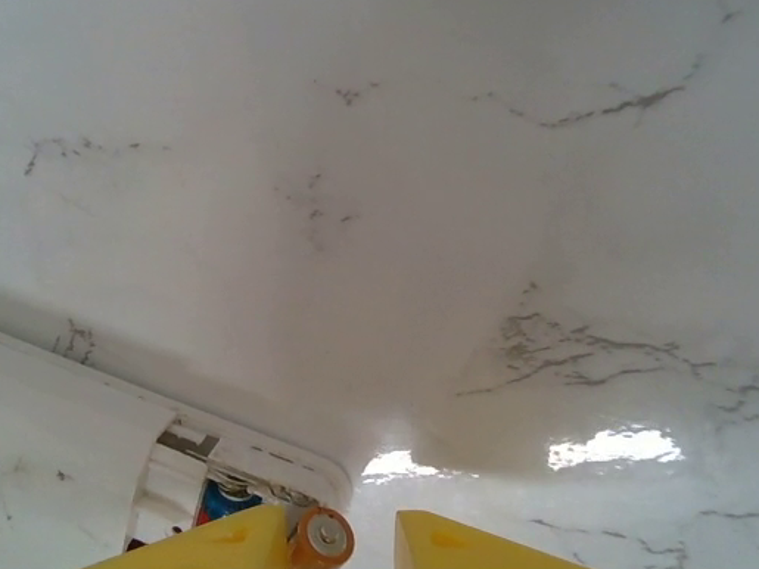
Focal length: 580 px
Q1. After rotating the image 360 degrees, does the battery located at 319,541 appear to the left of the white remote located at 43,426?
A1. no

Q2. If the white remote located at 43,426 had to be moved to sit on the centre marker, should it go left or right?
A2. right

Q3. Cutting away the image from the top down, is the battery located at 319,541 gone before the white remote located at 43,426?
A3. no

